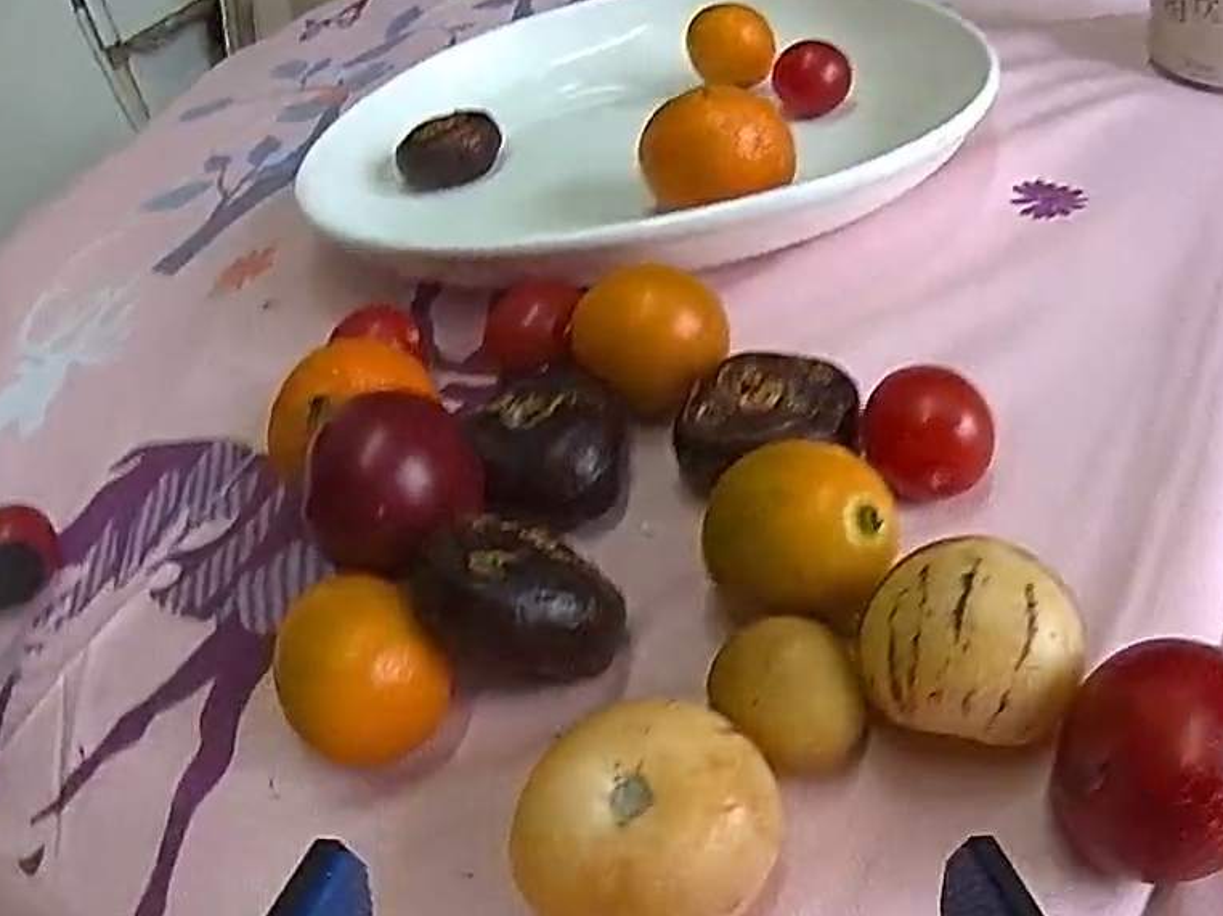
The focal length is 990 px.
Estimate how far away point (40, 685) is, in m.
0.233
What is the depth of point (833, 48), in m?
0.324
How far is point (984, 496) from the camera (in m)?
0.210
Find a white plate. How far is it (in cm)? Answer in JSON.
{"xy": [568, 81], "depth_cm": 39.8}
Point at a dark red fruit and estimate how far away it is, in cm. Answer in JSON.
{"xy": [1166, 783], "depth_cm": 13.0}
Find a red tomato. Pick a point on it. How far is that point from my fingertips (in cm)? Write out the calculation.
Where the fingertips would meet: at (668, 872), depth ~ 12.9 cm
Red tomato: at (925, 429), depth ~ 20.0 cm
Ahead = object depth - fingertip depth = 20.0 - 12.9 = 7.1 cm
Right of the fingertips ~ 5.4 cm
Down from the fingertips ~ -7.2 cm
Total distance = sqrt(ahead**2 + right**2 + down**2) = sqrt(7.1**2 + 5.4**2 + (-7.2)**2) = 11.5 cm
